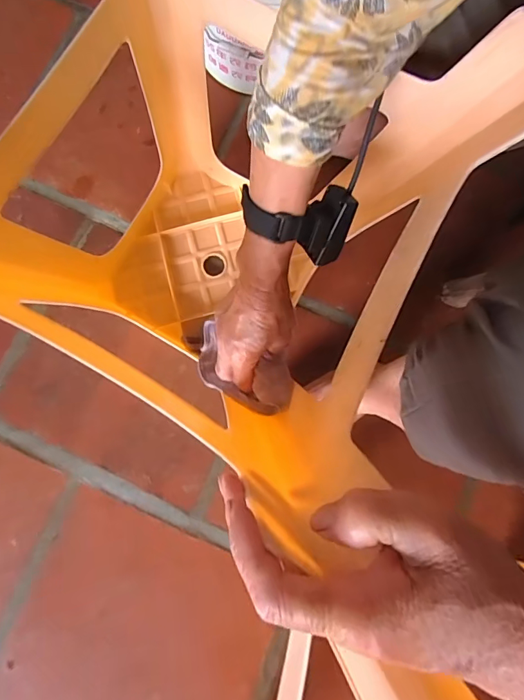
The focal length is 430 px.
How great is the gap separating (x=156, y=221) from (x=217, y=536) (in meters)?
0.46

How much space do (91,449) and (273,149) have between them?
51.2 centimetres

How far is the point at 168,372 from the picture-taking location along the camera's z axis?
661 mm

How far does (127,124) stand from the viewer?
67.6cm

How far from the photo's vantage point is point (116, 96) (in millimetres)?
638

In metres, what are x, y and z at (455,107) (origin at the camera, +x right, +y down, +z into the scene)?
(0.159, -0.204, 0.335)

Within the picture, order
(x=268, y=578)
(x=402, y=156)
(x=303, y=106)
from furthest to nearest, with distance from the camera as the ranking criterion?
(x=402, y=156), (x=303, y=106), (x=268, y=578)

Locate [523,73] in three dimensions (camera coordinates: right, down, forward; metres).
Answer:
(0.183, -0.197, 0.282)

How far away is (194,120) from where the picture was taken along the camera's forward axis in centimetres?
53.1

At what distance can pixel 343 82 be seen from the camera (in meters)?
0.27

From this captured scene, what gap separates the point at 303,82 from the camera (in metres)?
0.26

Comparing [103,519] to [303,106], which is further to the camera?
[103,519]

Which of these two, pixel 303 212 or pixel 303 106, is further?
pixel 303 212

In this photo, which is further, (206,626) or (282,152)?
(206,626)

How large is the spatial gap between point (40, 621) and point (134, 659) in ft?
0.42

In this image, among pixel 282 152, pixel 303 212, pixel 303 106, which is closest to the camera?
pixel 303 106

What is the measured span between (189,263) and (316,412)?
0.38m

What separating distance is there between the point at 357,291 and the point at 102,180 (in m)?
0.46

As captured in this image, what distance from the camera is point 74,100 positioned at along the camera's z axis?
13.02 inches

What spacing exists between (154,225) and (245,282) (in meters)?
0.31

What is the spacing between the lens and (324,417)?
1.159ft

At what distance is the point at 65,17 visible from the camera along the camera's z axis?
0.65 metres

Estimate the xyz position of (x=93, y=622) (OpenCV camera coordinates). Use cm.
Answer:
(-22.5, 32.7, 65.3)
